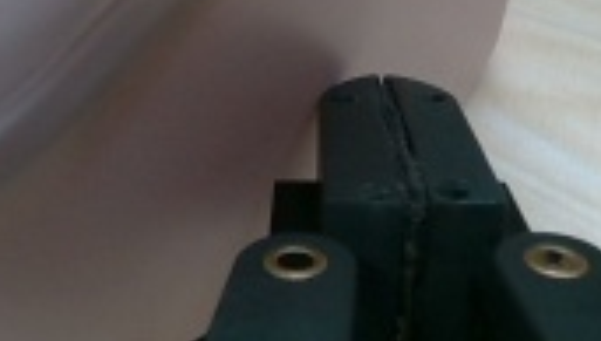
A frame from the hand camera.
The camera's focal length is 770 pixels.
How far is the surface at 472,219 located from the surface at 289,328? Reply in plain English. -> Straight-line distance, the surface at 472,219 to the surface at 289,328: 25 mm.
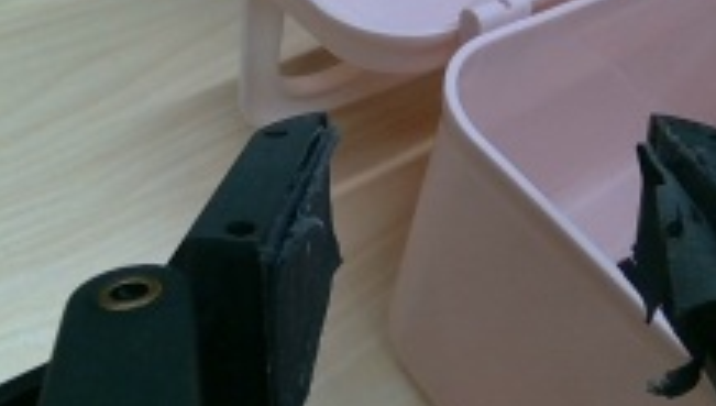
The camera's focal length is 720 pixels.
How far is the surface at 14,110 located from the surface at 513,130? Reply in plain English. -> Straight-line distance, the surface at 14,110 to the surface at 513,130: 210 mm.
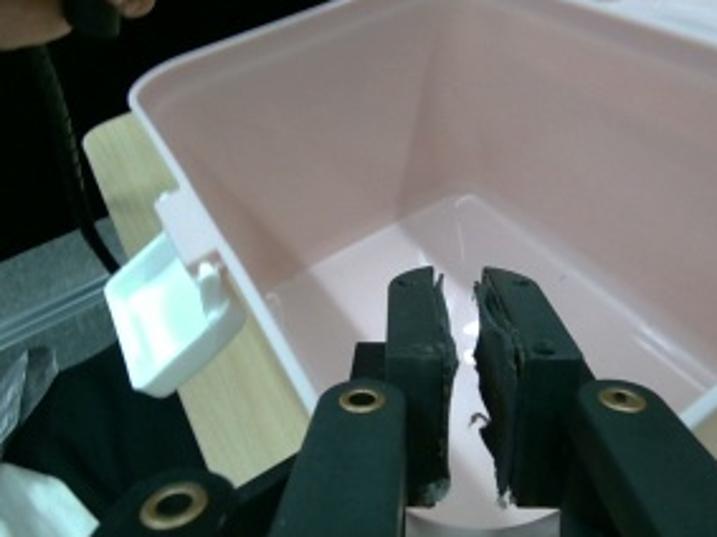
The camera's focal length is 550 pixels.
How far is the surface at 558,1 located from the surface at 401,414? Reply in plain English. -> Straight-line distance, the surface at 558,1 to the surface at 401,414: 195 mm.
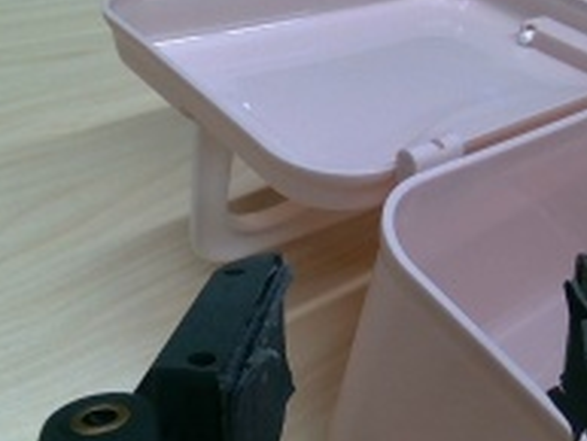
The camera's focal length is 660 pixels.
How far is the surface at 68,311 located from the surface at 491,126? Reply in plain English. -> Straight-line distance, the surface at 68,311 to the surface at 491,126: 190 mm.
